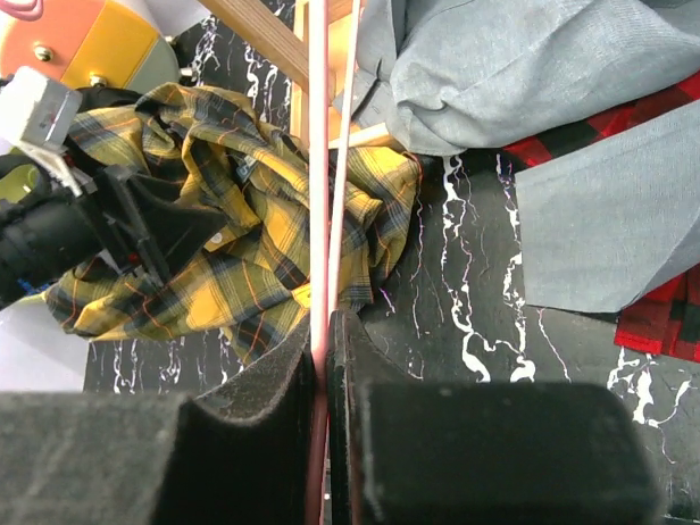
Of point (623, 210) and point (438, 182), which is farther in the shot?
point (438, 182)

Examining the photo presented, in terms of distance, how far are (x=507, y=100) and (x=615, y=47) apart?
3.05 inches

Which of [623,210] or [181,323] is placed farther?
[181,323]

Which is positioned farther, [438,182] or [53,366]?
[53,366]

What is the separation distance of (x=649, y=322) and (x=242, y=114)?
412 mm

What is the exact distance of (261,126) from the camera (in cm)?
46.5

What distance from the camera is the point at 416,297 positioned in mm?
455

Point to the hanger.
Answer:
(318, 161)

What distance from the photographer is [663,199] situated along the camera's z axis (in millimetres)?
306

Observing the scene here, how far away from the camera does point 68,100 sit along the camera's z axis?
0.943ft

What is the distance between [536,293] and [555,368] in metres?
0.064

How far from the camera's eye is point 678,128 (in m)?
0.296

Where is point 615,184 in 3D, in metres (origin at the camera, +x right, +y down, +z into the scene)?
(0.197, -0.058, 0.329)

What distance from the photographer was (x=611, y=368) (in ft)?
1.135

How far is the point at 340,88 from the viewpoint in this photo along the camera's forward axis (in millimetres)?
561

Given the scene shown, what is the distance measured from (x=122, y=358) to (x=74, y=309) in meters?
0.228

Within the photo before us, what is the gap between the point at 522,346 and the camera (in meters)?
0.388

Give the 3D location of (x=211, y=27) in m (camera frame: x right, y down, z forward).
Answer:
(-0.241, -0.409, 0.778)
